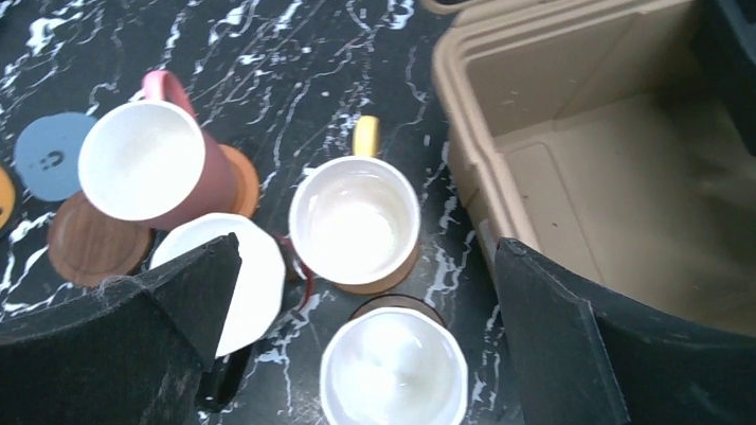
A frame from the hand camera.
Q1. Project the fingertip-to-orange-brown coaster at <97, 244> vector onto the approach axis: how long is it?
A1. 0.137 m

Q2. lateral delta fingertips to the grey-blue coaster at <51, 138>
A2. Left 0.297 m

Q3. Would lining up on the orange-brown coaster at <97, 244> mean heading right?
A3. Nope

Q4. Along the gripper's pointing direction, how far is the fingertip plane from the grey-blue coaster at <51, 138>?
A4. 0.227 m

